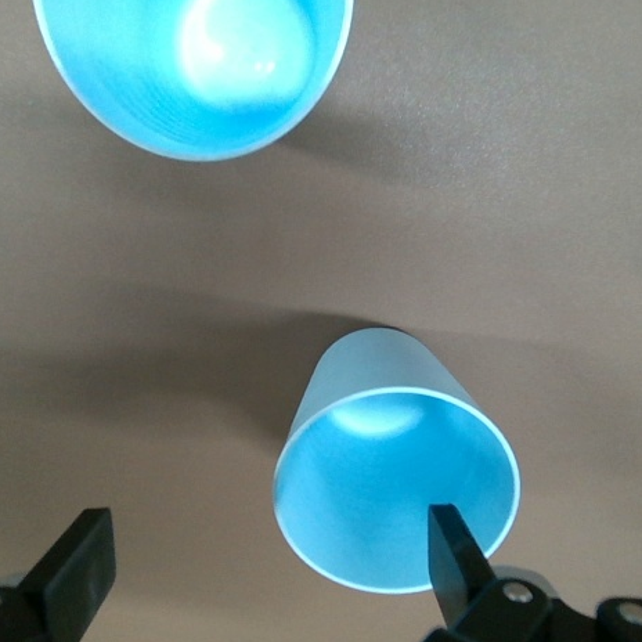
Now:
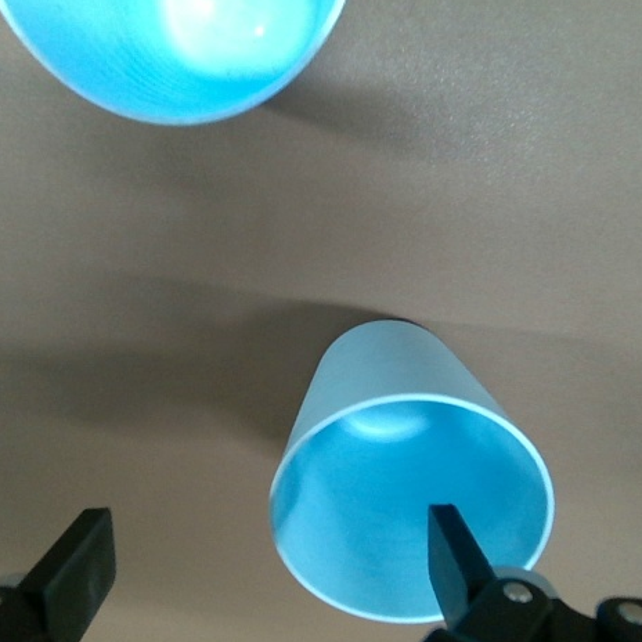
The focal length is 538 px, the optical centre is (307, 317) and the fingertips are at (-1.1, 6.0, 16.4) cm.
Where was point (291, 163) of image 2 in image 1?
[291, 188]
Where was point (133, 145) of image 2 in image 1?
[151, 171]
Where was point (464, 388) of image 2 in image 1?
[447, 386]
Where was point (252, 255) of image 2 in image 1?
[255, 269]
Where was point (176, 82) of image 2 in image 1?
[189, 116]
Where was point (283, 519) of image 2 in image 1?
[285, 502]
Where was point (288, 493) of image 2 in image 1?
[289, 478]
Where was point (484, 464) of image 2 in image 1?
[461, 453]
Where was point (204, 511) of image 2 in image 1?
[207, 503]
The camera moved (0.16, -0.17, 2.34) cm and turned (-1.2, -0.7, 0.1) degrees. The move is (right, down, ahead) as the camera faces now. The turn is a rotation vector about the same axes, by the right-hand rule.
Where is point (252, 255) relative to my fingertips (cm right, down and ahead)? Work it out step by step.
Same point in image 1: (255, 269)
Lens distortion: small
Without the rotation = (255, 269) rotated by (1.2, 0.7, -0.1) degrees = (261, 258)
Parallax in x = 261 − 252 = 9 px, too small to triangulate
Estimated depth ≈ 20.9 cm
Right of the camera = (x − centre x) × depth ÷ focal length = (252 − 307) × 20.9 ÷ 538 = -2.1 cm
Down from the camera = (y − centre y) × depth ÷ focal length = (255 − 317) × 20.9 ÷ 538 = -2.4 cm
Offset = (right, down, depth) − fingertips = (-2.1, -2.4, 20.9) − (-1.1, 6.0, 16.4) = (-1.0, -8.4, 4.5) cm
Would closing now pinch that exact spot? no
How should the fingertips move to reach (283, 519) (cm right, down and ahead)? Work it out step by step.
Same point in image 1: (285, 502)
Lens distortion: small
Without the rotation = (285, 502) rotated by (1.2, 0.7, -0.1) degrees = (292, 489)
Parallax in y = 489 − 519 = -30 px
Pixels from centre = 489 − 317 = 172 px
Depth = (focal length × move down − pixels from centre × move ahead) ÷ parallax = (538 × (-0.17) − 172 × 2.34) ÷ (-30) = (-91.46 − 402.48) ÷ (-30) = -493.94 ÷ (-30) = 16.5 cm
Right of the camera = (x − centre x) × depth ÷ focal length = (283 − 307) × 16.5 ÷ 538 = -0.7 cm
Down from the camera = (y − centre y) × depth ÷ focal length = (519 − 317) × 16.5 ÷ 538 = 6.2 cm
Offset = (right, down, depth) − fingertips = (-0.7, 6.2, 16.5) − (-1.1, 6.0, 16.4) = (0.4, 0.2, 0.1) cm
Would closing now pinch that exact spot? yes
